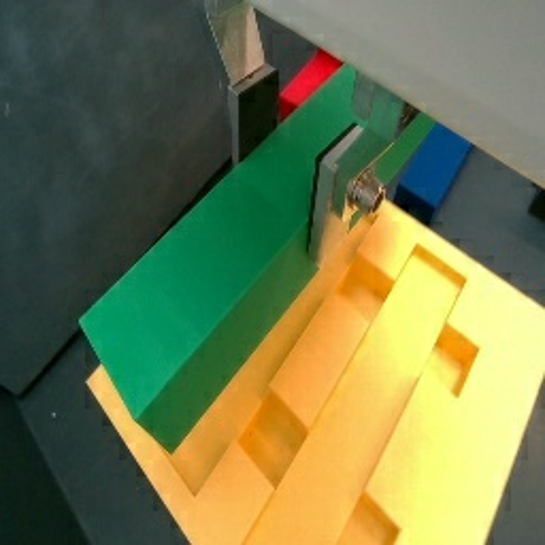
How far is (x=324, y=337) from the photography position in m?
0.229

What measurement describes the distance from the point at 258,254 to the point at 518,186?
13.48 inches

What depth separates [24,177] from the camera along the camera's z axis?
0.277 m

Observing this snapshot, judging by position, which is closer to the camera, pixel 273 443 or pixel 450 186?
pixel 273 443

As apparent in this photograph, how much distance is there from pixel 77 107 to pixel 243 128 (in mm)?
237

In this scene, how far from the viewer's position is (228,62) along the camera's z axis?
0.400 ft

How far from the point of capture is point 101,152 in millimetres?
307

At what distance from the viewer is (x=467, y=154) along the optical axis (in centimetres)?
32.3

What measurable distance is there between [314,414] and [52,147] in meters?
0.273

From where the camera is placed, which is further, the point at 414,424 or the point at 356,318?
the point at 356,318

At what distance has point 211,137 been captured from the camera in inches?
14.35

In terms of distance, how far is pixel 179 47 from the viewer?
1.118 ft

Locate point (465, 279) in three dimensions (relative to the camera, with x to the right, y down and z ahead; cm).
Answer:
(14.4, 0.3, 24.0)

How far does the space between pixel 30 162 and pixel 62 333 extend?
0.113 metres

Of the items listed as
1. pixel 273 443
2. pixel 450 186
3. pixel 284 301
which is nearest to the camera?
pixel 284 301

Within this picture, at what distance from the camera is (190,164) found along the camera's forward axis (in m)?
0.352

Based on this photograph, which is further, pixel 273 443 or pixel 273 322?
pixel 273 443

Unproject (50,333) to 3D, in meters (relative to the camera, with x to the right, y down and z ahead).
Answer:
(-0.189, 0.038, 0.289)

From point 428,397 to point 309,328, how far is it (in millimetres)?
81

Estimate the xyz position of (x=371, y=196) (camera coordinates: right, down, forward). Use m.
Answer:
(0.033, -0.018, 0.103)

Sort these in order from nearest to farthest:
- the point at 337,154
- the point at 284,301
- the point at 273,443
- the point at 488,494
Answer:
the point at 337,154 → the point at 284,301 → the point at 488,494 → the point at 273,443

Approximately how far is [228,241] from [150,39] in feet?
0.916

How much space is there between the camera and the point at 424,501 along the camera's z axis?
185 millimetres
